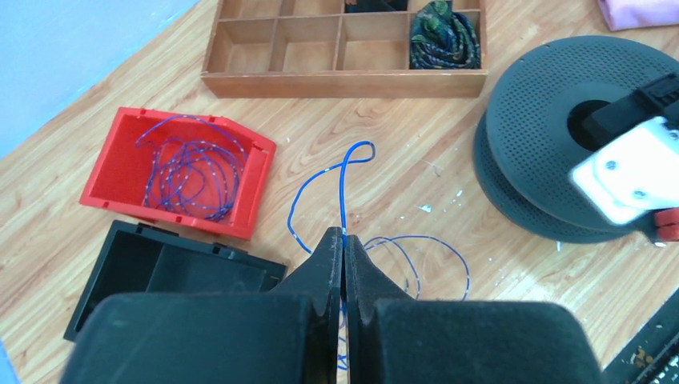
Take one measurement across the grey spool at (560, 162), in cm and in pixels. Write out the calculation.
True span: about 21.3 cm
Edges: (540, 234), (596, 36)
Span in pixels = sqrt((596 - 540)^2 + (234 - 36)^2) = 206 px
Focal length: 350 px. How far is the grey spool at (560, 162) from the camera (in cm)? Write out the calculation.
Distance from the camera = focal length * true span / span in pixels = 350 * 21.3 / 206 = 36.2 cm
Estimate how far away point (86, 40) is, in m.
0.474
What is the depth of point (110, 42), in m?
0.495
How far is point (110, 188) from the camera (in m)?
0.393
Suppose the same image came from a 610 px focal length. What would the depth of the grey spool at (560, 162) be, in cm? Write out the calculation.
Distance from the camera = focal length * true span / span in pixels = 610 * 21.3 / 206 = 63.1 cm
